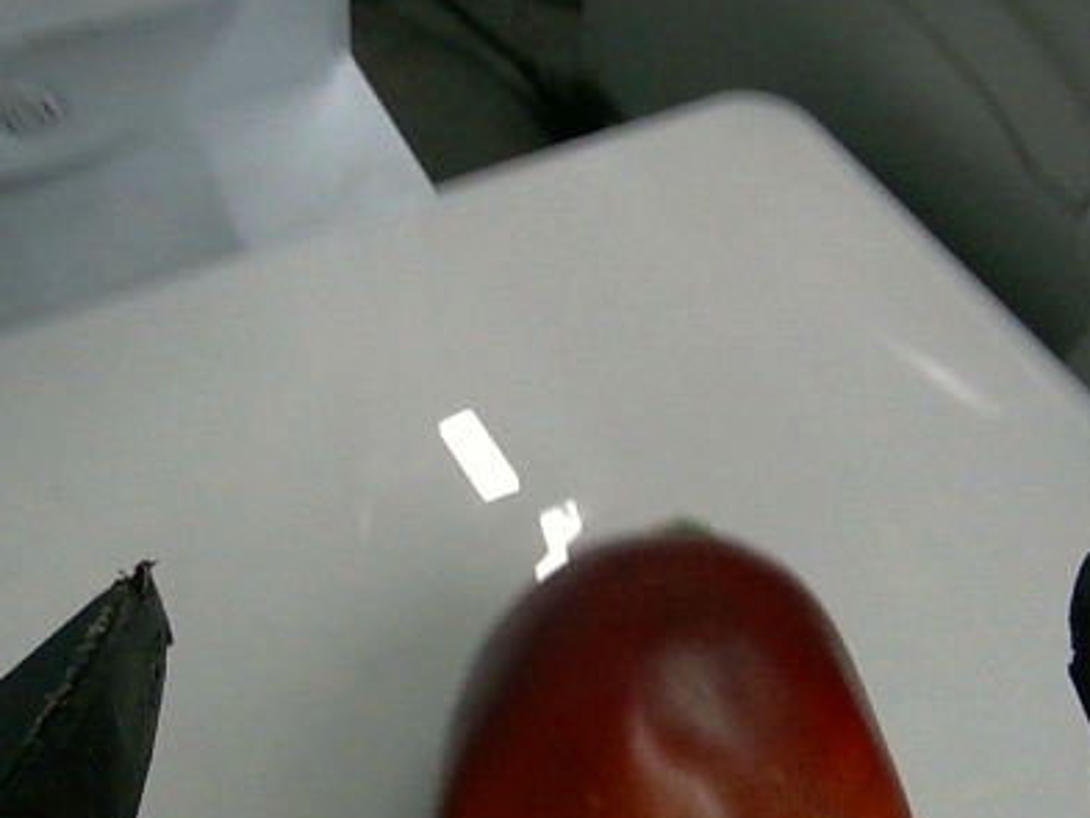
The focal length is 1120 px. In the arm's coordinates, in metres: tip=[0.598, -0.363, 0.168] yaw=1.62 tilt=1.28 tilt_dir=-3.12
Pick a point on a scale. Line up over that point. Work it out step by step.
Scale: at (298, 442)
Going straight down, the gripper lands at: (564, 787)
Gap right in the picture ≈ -0.046 m
Gap up in the picture ≈ 0.093 m
Picture right, in the arm's axes = (cos(yaw), sin(yaw)) = (cos(1.62), sin(1.62)) = (-0.049, 0.999)
Picture up, in the arm's axes = (-sin(yaw), cos(yaw)) = (-0.999, -0.049)
Move = gap right * picture right + gap up * picture up = -0.046 * (-0.049, 0.999) + 0.093 * (-0.999, -0.049) = (-0.091, -0.051) m
Goal = tip + move = (0.598, -0.363) + (-0.091, -0.051) = (0.507, -0.414) m
Distance to move = sqrt((-0.091)^2 + (-0.051)^2) = 0.104 m
Lined up to begin with (within 0.02 m)? 0.104 >= 0.02, so no
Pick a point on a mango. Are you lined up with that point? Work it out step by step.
Mango: at (689, 799)
Going straight down, the gripper lands at: (564, 787)
Gap right in the picture ≈ 0.014 m
Gap up in the picture ≈ -0.003 m
Picture right, in the arm's axes = (cos(yaw), sin(yaw)) = (cos(1.62), sin(1.62)) = (-0.049, 0.999)
Picture up, in the arm's axes = (-sin(yaw), cos(yaw)) = (-0.999, -0.049)
Move = gap right * picture right + gap up * picture up = 0.014 * (-0.049, 0.999) + (-0.003) * (-0.999, -0.049) = (0.002, 0.014) m
Goal = tip + move = (0.598, -0.363) + (0.002, 0.014) = (0.600, -0.349) m
Distance to move = sqrt(0.002^2 + 0.014^2) = 0.014 m
Lined up (within 0.02 m)? 0.014 < 0.02, so yes
